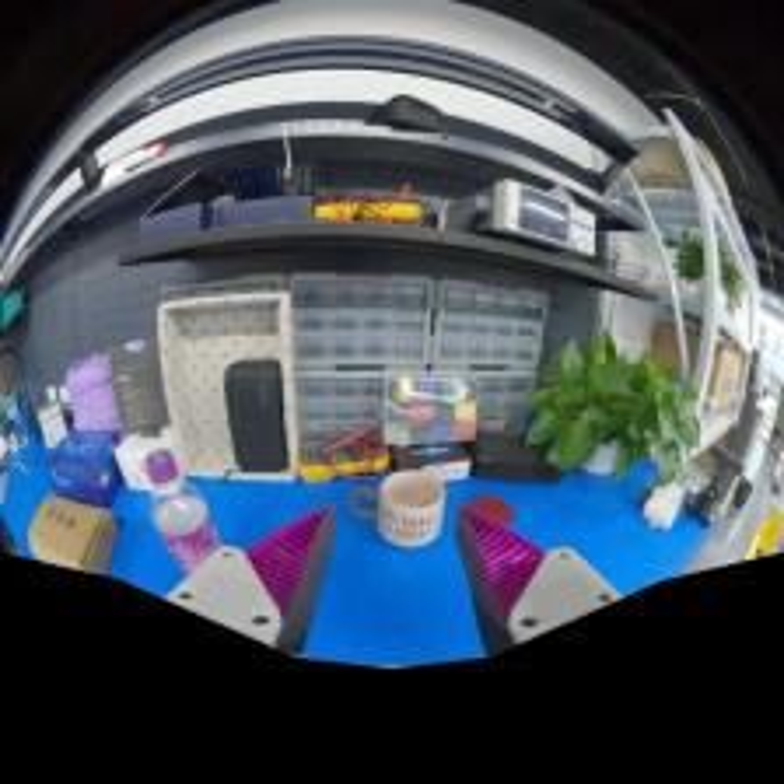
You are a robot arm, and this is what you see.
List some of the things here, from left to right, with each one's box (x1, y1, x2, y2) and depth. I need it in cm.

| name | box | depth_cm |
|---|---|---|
| clear plastic bottle | [144, 448, 220, 570] | 19.6 |
| beige pegboard bin | [158, 290, 298, 480] | 50.0 |
| black rectangular case | [224, 360, 287, 472] | 51.3 |
| clear plastic drawer organizer | [290, 273, 434, 368] | 56.2 |
| yellow multimeter | [298, 444, 388, 483] | 56.3 |
| yellow multimeter | [315, 203, 424, 224] | 43.0 |
| beige mug | [350, 469, 444, 546] | 48.0 |
| clear plastic drawer organizer | [430, 280, 550, 368] | 62.8 |
| red round coaster | [469, 497, 514, 525] | 49.9 |
| black rectangular case | [472, 430, 564, 486] | 55.9 |
| green potted plant | [522, 332, 700, 486] | 52.6 |

